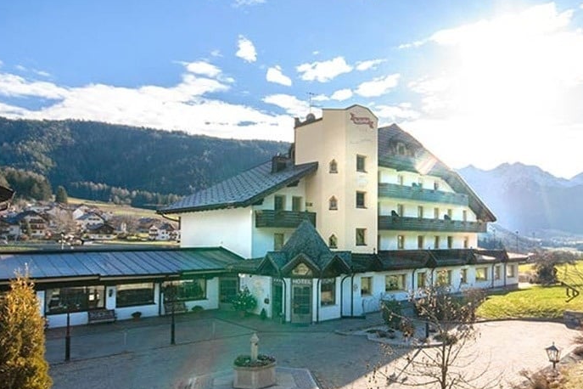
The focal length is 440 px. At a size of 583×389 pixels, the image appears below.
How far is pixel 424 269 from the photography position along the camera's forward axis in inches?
1352

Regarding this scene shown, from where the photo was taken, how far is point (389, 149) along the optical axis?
39.8 m

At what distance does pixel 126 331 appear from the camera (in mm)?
24637

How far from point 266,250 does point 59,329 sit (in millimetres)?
13310

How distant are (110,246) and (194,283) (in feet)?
20.6

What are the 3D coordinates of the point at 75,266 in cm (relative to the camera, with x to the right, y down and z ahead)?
(-1194, 415, 2655)

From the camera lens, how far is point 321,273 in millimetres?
26515

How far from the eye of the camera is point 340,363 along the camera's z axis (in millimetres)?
17860

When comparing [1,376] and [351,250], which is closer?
[1,376]

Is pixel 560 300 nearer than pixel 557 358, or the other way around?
pixel 557 358

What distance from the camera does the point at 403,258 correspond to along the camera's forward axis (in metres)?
34.2

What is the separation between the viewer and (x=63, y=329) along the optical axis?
25.7 m

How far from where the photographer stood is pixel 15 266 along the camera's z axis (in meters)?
25.5

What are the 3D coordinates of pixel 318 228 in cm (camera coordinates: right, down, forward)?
(230, 271, 3440)

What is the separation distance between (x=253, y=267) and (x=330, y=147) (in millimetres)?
11047

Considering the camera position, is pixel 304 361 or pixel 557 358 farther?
pixel 304 361

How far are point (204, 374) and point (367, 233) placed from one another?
19.8m

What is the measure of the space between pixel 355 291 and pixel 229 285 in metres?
8.88

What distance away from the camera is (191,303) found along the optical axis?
100ft

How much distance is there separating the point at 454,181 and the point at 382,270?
63.3 feet

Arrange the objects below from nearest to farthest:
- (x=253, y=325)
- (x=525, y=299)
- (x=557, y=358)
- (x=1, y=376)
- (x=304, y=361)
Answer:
(x=1, y=376) → (x=557, y=358) → (x=304, y=361) → (x=253, y=325) → (x=525, y=299)

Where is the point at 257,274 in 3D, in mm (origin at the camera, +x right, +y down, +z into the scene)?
(-2038, 5280, 28819)

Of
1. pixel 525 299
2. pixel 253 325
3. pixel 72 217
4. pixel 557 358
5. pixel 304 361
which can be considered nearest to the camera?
pixel 557 358
